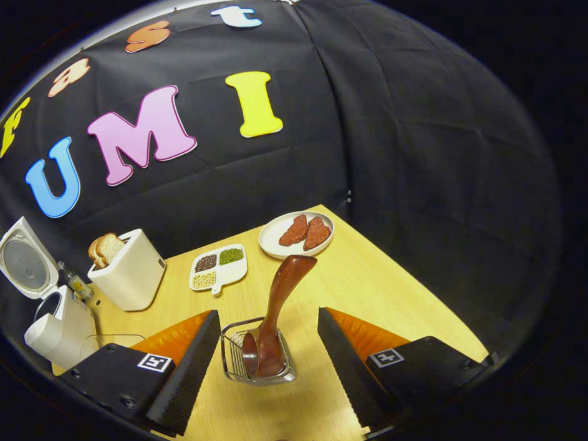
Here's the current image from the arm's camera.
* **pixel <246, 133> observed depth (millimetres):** 619
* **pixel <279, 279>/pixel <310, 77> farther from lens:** pixel <310, 77>
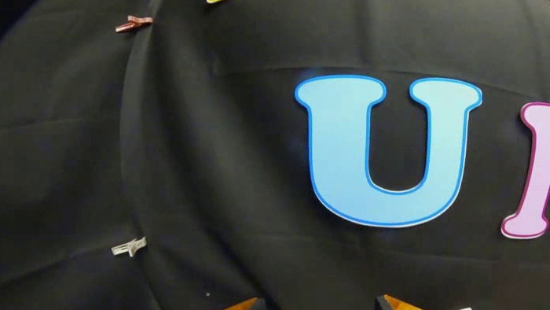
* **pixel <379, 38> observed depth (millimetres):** 381
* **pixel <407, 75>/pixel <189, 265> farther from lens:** pixel <189, 265>
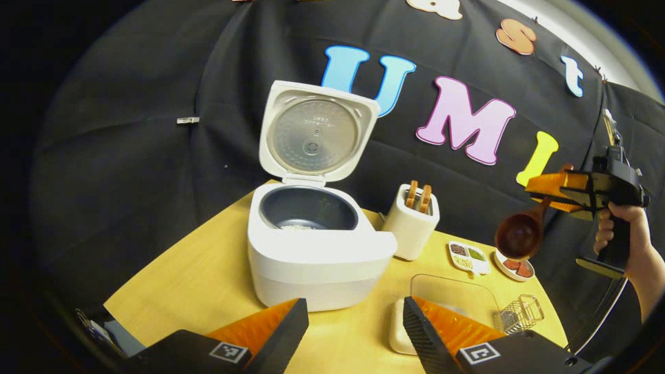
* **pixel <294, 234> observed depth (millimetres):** 286
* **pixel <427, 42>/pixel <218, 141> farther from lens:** pixel <218, 141>
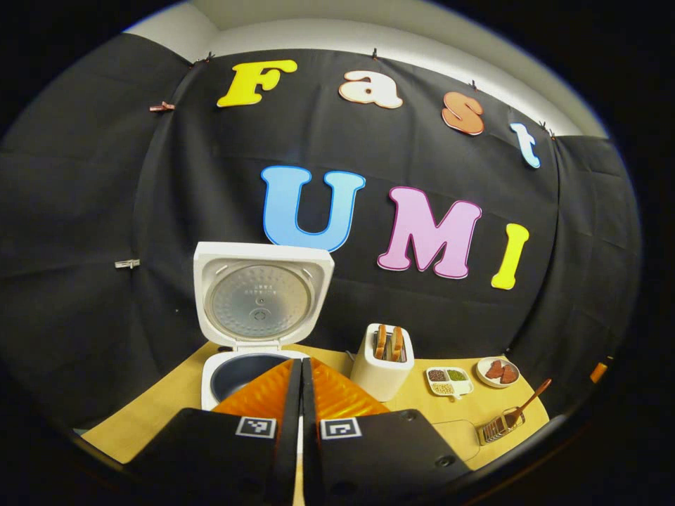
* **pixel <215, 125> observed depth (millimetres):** 606
